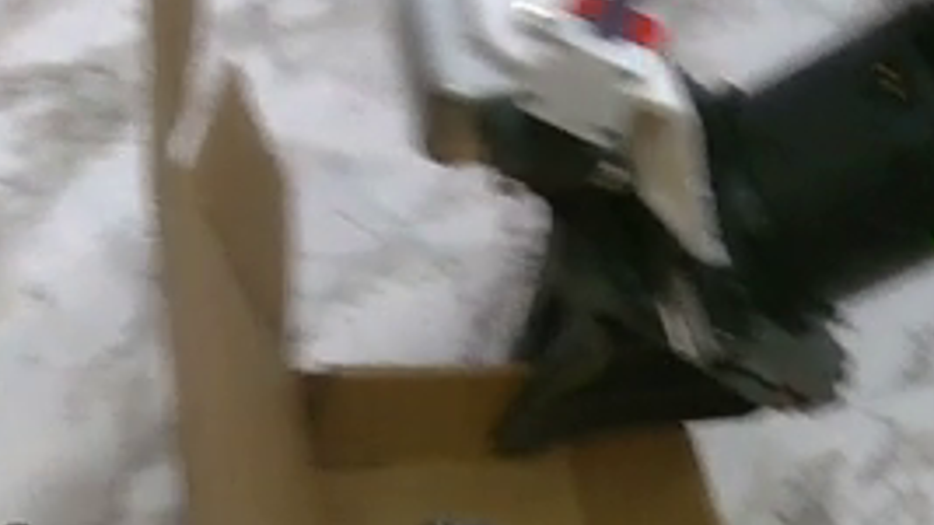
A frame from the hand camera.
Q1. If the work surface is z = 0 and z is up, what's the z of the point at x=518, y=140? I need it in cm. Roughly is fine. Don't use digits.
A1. Seventeen centimetres.

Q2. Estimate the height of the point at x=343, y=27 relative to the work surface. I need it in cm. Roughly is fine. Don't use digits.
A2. Zero centimetres.

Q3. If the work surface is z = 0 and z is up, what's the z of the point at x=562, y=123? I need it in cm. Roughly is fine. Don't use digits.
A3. Seventeen centimetres.

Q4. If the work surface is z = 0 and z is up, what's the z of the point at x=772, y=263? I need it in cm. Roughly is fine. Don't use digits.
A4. Thirteen centimetres.

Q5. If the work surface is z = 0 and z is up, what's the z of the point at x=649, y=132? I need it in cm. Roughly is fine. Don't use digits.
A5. Seventeen centimetres.

